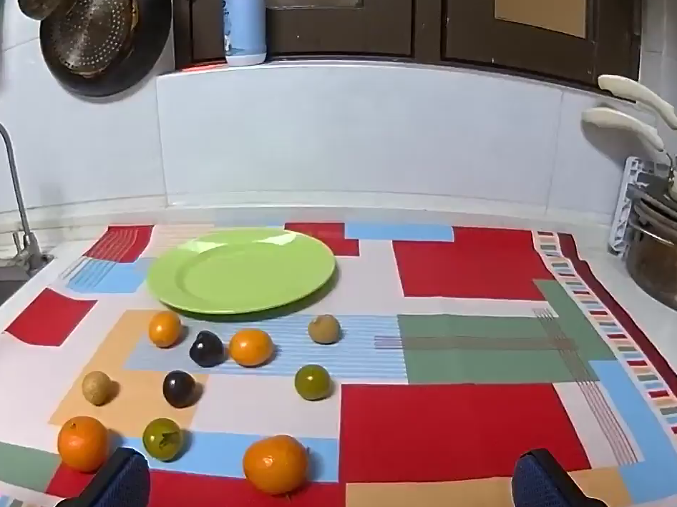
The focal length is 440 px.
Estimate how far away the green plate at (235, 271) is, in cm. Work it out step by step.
Physical size ≈ 21.8 cm
Edge pixels: (147, 280), (334, 261)
Size in the image = √((334 - 147)² + (280 - 261)²) = 188 px
Distance from the camera = focal length · physical size / size in the image = 440 · 21.8 / 188 = 51.0 cm
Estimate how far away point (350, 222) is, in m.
0.620
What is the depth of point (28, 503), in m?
0.236
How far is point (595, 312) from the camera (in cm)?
45.6
